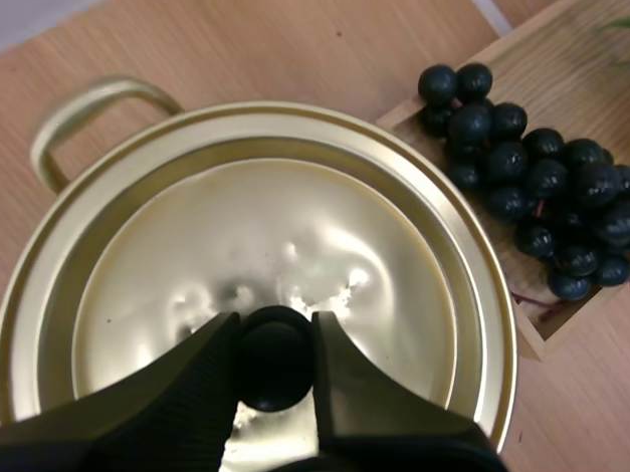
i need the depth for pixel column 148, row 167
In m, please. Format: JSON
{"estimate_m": 0.140}
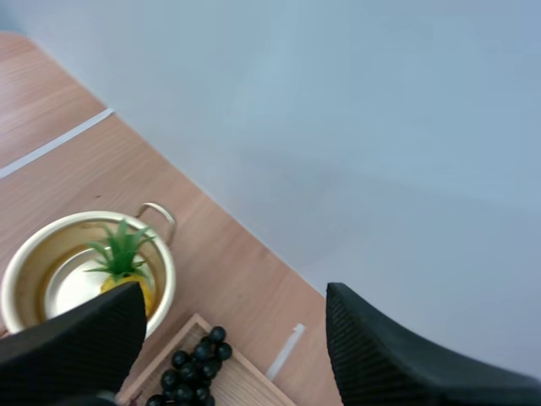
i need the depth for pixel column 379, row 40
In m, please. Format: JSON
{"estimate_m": 0.222}
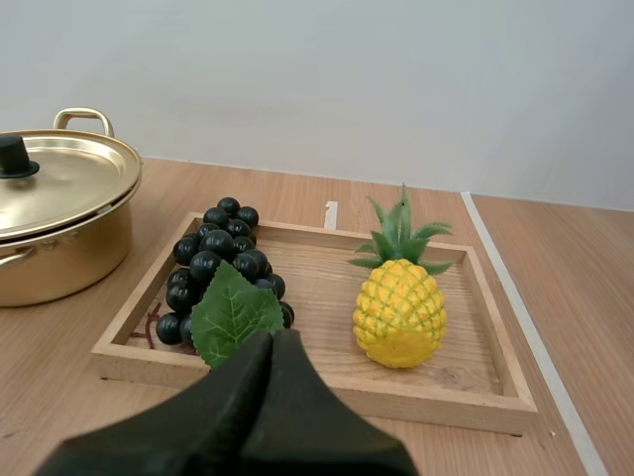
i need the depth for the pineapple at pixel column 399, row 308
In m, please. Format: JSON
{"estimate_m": 0.221}
